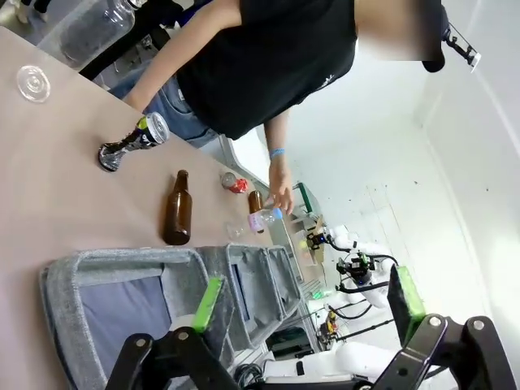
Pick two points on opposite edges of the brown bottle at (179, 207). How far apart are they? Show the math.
Real size ≈ 5.1 cm
Endpoints: (166, 207), (191, 208)
Size in pixels = sqrt((191 - 166)^2 + (208 - 207)^2) = 25 px
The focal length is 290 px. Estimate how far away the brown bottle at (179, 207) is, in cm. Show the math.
Distance = focal length * real size / size in pixels = 290 * 5.1 / 25 = 59.2 cm
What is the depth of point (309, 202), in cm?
227.7
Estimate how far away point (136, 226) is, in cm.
50.1
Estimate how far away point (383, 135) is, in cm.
358.7
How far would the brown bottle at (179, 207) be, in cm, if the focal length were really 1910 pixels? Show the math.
Distance = focal length * real size / size in pixels = 1910 * 5.1 / 25 = 389.6 cm
